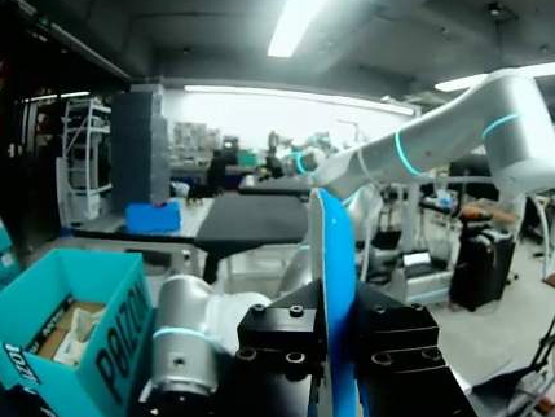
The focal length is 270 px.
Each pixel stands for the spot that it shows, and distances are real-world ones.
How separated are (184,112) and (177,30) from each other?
69.10 inches

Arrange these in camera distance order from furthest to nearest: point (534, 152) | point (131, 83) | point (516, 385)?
1. point (131, 83)
2. point (516, 385)
3. point (534, 152)

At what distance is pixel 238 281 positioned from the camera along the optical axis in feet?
7.418

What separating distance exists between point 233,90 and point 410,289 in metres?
4.674

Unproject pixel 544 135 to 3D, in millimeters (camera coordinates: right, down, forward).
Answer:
(348, -92, 223)

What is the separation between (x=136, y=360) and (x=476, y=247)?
204.6 cm

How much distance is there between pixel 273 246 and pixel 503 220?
183.4cm

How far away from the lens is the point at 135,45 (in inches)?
141.14

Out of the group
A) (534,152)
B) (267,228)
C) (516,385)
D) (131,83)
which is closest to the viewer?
(534,152)

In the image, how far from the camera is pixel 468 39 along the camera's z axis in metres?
2.300

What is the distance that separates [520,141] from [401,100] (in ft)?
18.304

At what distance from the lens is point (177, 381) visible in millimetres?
287

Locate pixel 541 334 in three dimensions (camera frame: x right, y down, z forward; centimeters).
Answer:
(176.3, 99.1, 108.9)

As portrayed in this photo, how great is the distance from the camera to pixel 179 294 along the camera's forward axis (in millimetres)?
398

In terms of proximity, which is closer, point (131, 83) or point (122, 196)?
point (122, 196)

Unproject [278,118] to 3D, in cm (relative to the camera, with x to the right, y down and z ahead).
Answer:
(-1.2, -176.7, 523.2)

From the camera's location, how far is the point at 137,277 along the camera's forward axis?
1.845ft

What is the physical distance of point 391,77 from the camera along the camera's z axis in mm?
4785

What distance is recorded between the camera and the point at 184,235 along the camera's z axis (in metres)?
1.292

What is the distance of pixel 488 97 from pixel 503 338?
73.61 inches

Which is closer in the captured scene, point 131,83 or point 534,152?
point 534,152

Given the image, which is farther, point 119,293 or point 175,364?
point 119,293

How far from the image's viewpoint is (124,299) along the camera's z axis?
45.8 centimetres
